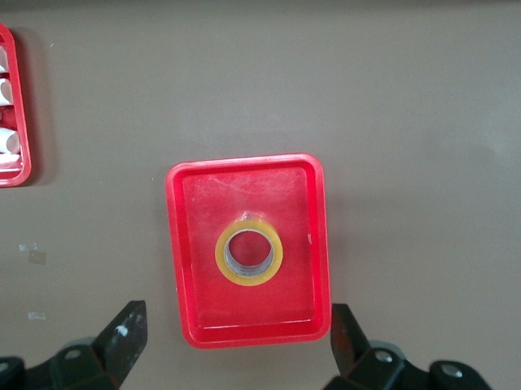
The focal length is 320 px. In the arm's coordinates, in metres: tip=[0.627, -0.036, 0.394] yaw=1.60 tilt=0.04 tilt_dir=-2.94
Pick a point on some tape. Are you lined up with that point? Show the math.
Tape: at (242, 275)
Spot straight below the gripper: (255, 212)
Error right in the picture ≈ -0.022 m
Error up in the picture ≈ -0.100 m
Picture right, in the arm's axes = (cos(yaw), sin(yaw)) = (cos(1.60), sin(1.60)) = (-0.029, 1.000)
Picture up, in the arm's axes = (-sin(yaw), cos(yaw)) = (-1.000, -0.029)
Move = error right × picture right + error up × picture up = -0.022 × (-0.029, 1.000) + (-0.100) × (-1.000, -0.029) = (0.101, -0.019) m
New position = tip + move = (0.627, -0.036) + (0.101, -0.019) = (0.728, -0.055) m
Distance to move = √(0.101² + (-0.019)²) = 0.103 m
Lined up (within 0.02 m)? 0.103 ≥ 0.02, so no
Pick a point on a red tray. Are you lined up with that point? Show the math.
Red tray: at (286, 309)
Spot straight below the gripper: (255, 212)
Error right in the picture ≈ 0.055 m
Error up in the picture ≈ -0.183 m
Picture right, in the arm's axes = (cos(yaw), sin(yaw)) = (cos(1.60), sin(1.60)) = (-0.029, 1.000)
Picture up, in the arm's axes = (-sin(yaw), cos(yaw)) = (-1.000, -0.029)
Move = error right × picture right + error up × picture up = 0.055 × (-0.029, 1.000) + (-0.183) × (-1.000, -0.029) = (0.181, 0.060) m
New position = tip + move = (0.627, -0.036) + (0.181, 0.060) = (0.808, 0.024) m
Distance to move = √(0.181² + 0.060²) = 0.191 m
Lined up (within 0.02 m)? 0.191 ≥ 0.02, so no
